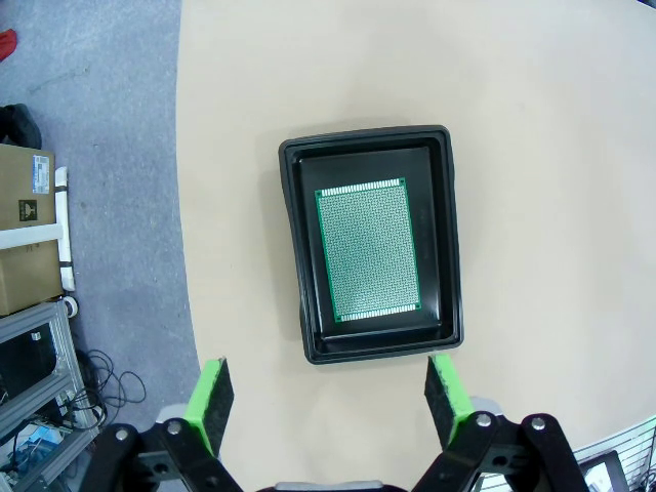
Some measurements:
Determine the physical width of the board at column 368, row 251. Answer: 3 in
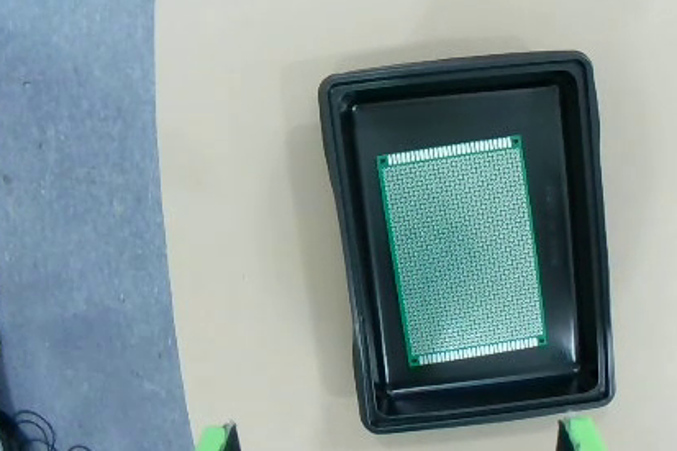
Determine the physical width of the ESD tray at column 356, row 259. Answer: 5 in
